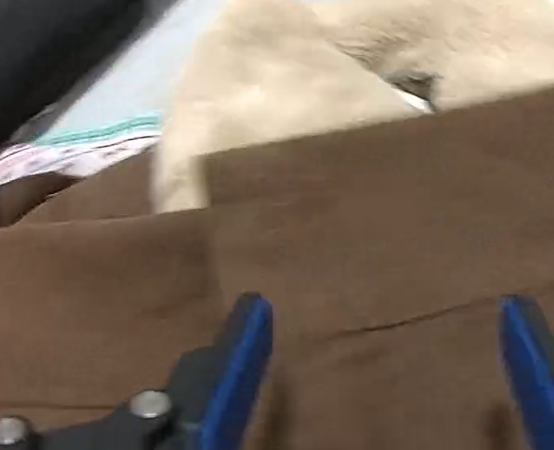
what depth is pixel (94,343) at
Maybe 17.6 cm.
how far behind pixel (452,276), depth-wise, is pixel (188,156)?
About 6.0 cm further away.
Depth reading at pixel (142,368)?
16.9 cm.
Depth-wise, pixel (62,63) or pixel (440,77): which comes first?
That's pixel (440,77).
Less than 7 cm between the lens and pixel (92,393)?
No.
